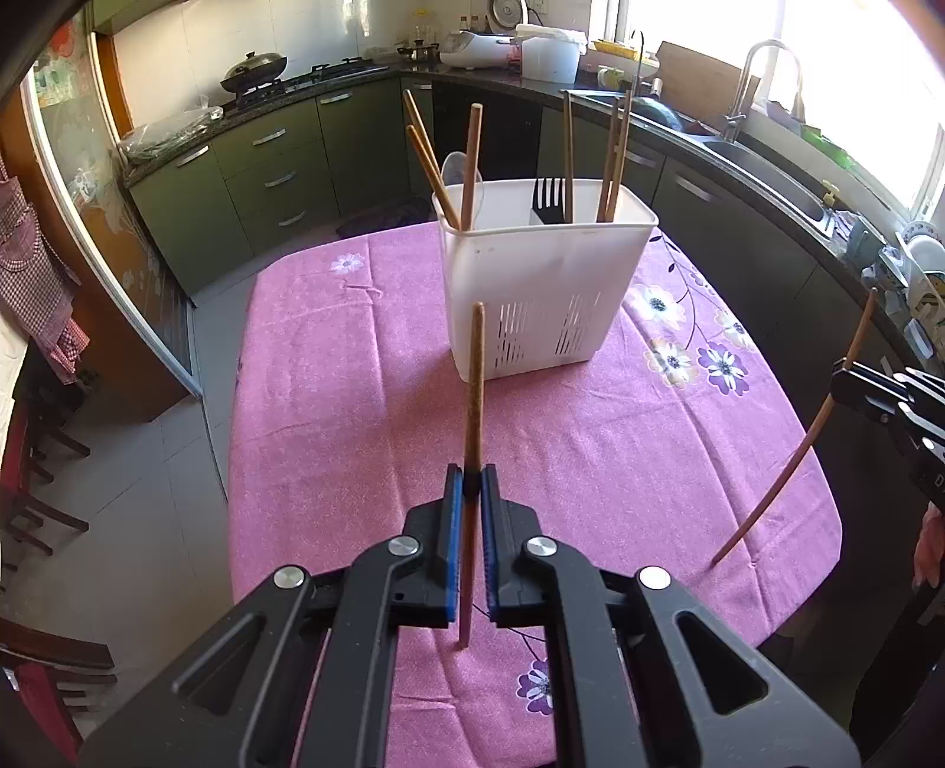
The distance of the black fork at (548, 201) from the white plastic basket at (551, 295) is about 73 mm.
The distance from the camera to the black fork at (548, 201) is 237 mm.
